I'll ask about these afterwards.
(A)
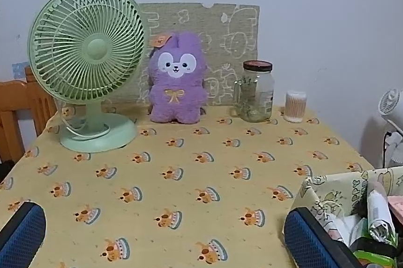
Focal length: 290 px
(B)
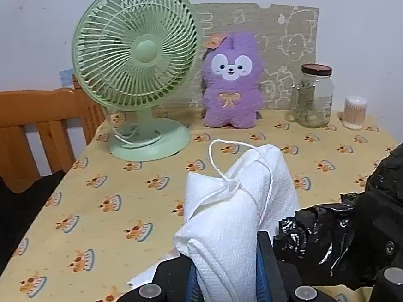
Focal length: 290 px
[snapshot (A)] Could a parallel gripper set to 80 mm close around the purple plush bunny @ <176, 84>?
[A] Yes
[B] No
B
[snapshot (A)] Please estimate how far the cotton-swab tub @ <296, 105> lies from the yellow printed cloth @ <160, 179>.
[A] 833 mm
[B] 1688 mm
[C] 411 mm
C
